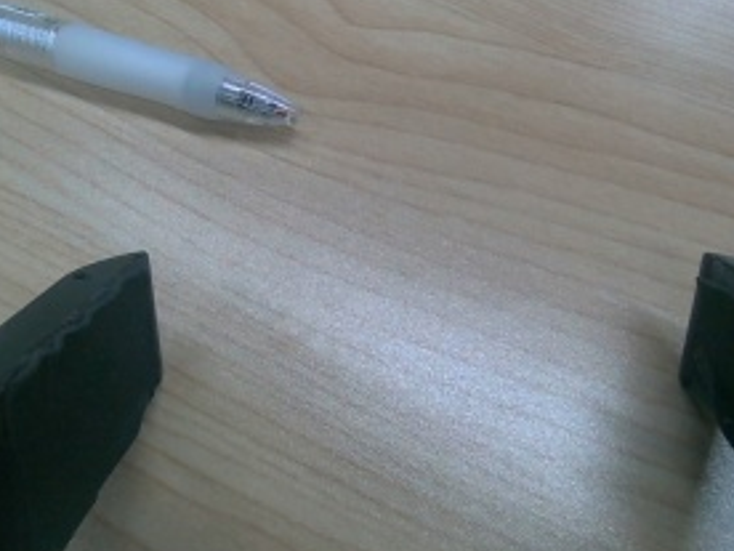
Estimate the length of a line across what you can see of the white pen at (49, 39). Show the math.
True span ≈ 1.0 cm
Endpoints: (43, 65), (55, 19)
Span in the image = sqrt((55 - 43)^2 + (65 - 19)^2) = 48 px
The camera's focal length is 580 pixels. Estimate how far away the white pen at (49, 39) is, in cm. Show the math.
Distance = focal length * true span / span in the image = 580 * 1.0 / 48 = 12.1 cm
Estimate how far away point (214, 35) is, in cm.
13.7
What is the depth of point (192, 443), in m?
0.095
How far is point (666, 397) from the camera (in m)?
0.100
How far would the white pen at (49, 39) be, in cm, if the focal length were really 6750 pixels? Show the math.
Distance = focal length * true span / span in the image = 6750 * 1.0 / 48 = 140.6 cm
